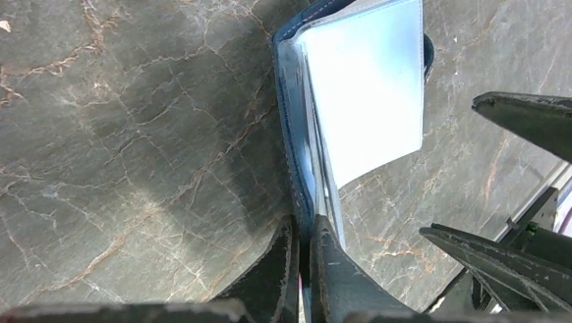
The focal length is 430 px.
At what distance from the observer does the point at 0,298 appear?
0.143 metres

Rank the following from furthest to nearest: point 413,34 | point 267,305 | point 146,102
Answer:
point 413,34
point 146,102
point 267,305

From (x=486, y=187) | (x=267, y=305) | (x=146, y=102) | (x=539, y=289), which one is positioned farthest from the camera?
(x=486, y=187)

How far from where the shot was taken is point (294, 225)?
13.3 cm

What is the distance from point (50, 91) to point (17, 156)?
2.3 centimetres

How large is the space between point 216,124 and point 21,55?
72 mm

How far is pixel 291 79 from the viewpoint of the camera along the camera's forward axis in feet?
0.531

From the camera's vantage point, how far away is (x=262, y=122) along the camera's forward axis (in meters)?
0.196

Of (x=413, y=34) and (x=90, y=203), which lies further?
(x=413, y=34)

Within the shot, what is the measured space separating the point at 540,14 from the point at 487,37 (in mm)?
100

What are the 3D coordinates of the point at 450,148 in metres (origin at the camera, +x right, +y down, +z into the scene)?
(0.126, -0.010, 0.317)

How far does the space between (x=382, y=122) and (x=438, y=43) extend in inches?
4.05

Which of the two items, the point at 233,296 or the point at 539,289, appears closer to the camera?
the point at 233,296

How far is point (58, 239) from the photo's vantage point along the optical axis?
0.493 ft

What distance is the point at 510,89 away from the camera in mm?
365

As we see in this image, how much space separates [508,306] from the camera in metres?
0.168

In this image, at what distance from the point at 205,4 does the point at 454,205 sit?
10.40 inches

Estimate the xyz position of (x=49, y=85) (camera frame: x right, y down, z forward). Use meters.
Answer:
(-0.074, -0.024, 0.138)

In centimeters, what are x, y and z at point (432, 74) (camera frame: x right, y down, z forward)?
(9.8, -5.8, 27.7)

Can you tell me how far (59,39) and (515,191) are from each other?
435 mm

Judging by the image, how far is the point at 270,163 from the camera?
0.672 ft

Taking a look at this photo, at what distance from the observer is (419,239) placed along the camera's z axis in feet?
1.041

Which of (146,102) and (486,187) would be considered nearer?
(146,102)
